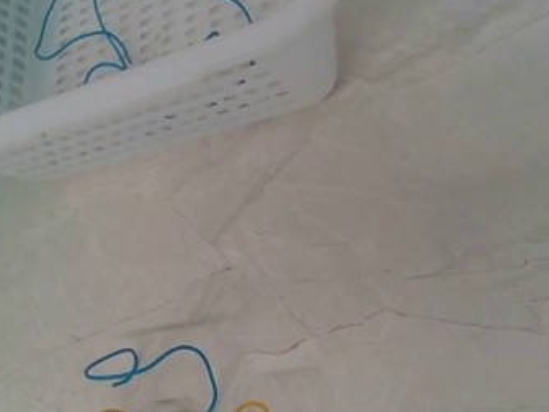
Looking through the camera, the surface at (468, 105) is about 30.5 cm away.
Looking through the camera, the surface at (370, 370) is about 27.6 cm away.
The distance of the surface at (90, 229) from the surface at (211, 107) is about 11.6 cm.
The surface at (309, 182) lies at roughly 32.1 cm from the camera.
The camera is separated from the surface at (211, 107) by 30.2 cm.
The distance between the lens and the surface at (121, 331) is 33.3 cm.
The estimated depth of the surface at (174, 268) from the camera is 33.4 cm.
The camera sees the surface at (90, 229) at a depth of 36.6 cm.
